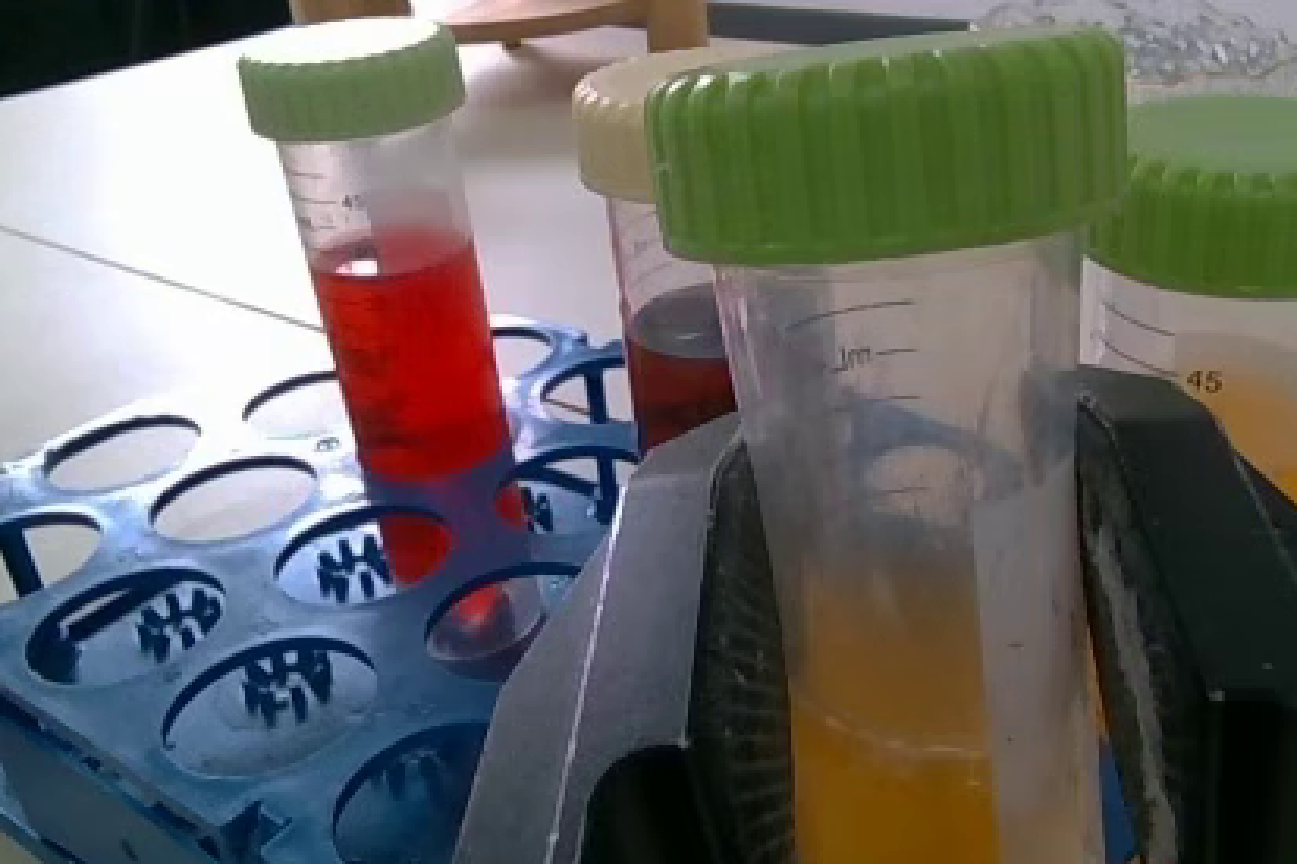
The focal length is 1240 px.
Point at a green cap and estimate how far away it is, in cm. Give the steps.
Location: (337, 83)
Opposite edges: (246, 95), (457, 65)
Size in pixels = sqrt((457 - 246)^2 + (95 - 65)^2) = 213 px
Physical size ≈ 3.2 cm
Distance = focal length * physical size / size in pixels = 1240 * 3.2 / 213 = 18.6 cm
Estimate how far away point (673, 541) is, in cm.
8.2
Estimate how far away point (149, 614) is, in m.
0.19
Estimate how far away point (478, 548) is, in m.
0.20
